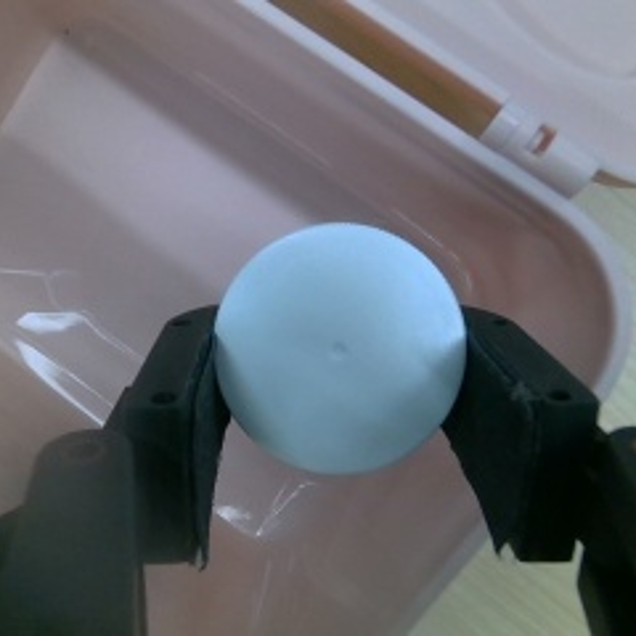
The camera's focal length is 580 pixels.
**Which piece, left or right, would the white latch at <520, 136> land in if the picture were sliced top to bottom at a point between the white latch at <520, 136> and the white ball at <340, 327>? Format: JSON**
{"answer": "right"}

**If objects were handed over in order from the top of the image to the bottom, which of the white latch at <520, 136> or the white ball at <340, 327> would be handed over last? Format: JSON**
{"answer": "the white ball"}

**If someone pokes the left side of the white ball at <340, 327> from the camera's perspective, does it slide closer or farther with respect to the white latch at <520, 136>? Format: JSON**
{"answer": "closer"}

